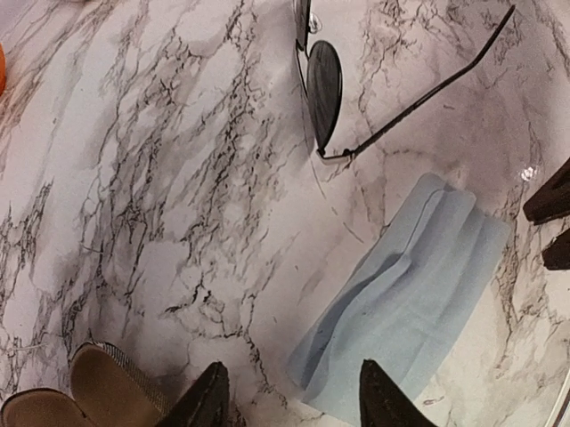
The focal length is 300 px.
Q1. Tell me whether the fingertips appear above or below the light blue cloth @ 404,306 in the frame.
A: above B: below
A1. B

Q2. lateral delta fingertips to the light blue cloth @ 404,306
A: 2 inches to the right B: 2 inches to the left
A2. A

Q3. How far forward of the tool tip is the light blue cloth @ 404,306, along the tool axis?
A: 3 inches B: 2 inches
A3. B

